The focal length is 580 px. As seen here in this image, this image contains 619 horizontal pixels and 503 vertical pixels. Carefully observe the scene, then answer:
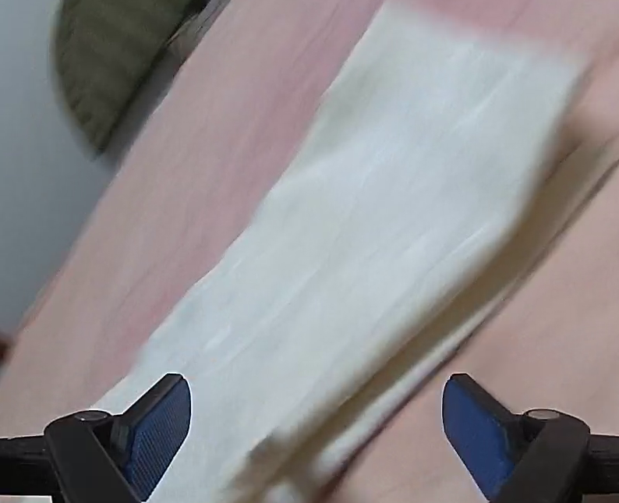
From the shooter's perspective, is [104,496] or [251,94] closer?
[104,496]

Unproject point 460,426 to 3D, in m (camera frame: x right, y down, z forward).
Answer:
(0.032, 0.037, 0.118)

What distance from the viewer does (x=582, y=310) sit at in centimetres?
15.2

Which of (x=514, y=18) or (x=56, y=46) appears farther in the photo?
(x=56, y=46)

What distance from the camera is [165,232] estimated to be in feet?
1.617

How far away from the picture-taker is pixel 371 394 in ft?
0.660

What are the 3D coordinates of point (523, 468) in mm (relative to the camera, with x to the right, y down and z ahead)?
(31, 31, 76)

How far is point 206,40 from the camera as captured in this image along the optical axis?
0.807 meters

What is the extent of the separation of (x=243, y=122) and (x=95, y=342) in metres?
0.257

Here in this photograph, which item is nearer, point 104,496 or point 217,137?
point 104,496

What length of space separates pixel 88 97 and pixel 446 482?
1.526 meters

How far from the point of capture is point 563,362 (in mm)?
149

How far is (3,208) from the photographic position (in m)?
1.574

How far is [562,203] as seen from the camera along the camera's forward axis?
0.174 meters

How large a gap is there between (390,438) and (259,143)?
272mm

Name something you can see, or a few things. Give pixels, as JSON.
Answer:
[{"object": "pants", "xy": [386, 211]}]

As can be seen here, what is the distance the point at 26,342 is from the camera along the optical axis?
0.908m

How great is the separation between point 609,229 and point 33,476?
158 millimetres
